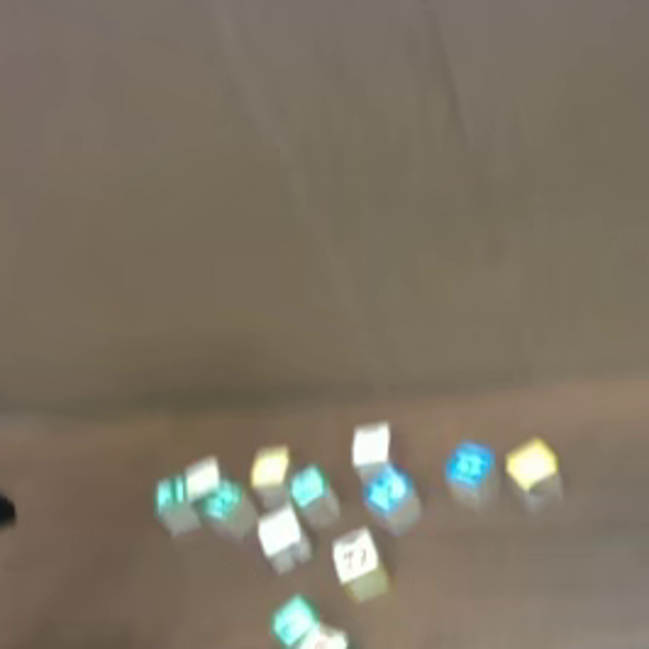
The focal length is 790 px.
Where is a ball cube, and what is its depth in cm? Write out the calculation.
Position in the image: (357, 562)
Edge pixels: (346, 534), (370, 595)
Apparent size = sqrt((370 - 346)^2 + (595 - 534)^2) = 66 px
Physical size: about 4.9 cm
Depth = focal length * physical size / apparent size = 790 * 4.9 / 66 = 58.7 cm
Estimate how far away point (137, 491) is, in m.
0.76
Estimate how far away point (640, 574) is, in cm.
53.9
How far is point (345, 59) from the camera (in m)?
0.53
